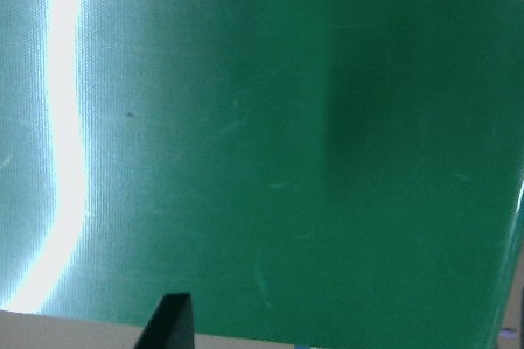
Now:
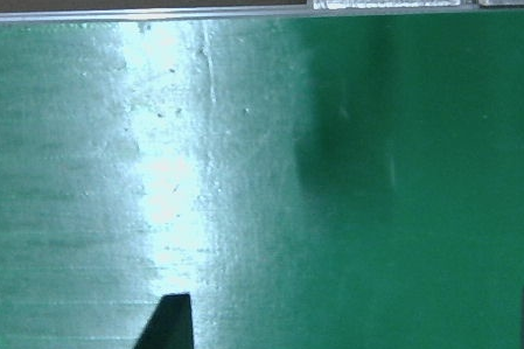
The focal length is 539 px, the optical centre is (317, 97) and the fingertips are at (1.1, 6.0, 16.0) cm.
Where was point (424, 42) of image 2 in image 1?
[314, 0]
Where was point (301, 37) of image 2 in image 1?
out of view
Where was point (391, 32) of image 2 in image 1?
out of view
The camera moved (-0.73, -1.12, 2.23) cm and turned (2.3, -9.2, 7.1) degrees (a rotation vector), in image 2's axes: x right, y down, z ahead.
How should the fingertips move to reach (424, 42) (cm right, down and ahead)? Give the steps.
Same point in image 1: (314, 0)
Lens distortion: small
Without the rotation = (314, 0) rotated by (-2.3, 9.2, -7.1) degrees = (390, 17)
Parallax in x = 390 - 424 = -34 px
Pixels from centre = 390 - 317 = 73 px
Depth = (focal length * move right - pixels from centre * move ahead) / parallax = (539 * (-0.73) - 73 * 2.23) / (-34) = (-393.47 - 162.79) / (-34) = -556.26 / (-34) = 16.4 cm
Right of the camera = (x - centre x) * depth / focal length = (424 - 317) * 16.4 / 539 = 3.3 cm
Down from the camera = (y - centre y) * depth / focal length = (42 - 97) * 16.4 / 539 = -1.7 cm
From the fingertips = (right, down, depth) - fingertips = (3.3, -1.7, 16.4) - (1.1, 6.0, 16.0) = (2.2, -7.7, 0.4) cm
Is that point where the fingertips would close? no
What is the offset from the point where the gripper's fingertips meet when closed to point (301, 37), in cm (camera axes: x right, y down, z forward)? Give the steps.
Same point in image 1: out of view, so can't triangulate
Depth ≈ 17.2 cm
Right of the camera = (x - centre x) * depth / focal length = (301 - 317) * 17.2 / 539 = -0.5 cm
Down from the camera = (y - centre y) * depth / focal length = (37 - 97) * 17.2 / 539 = -1.9 cm
From the fingertips = (right, down, depth) - fingertips = (-0.5, -1.9, 17.2) - (1.1, 6.0, 16.0) = (-1.6, -7.9, 1.2) cm
Is that point where the fingertips would close? no
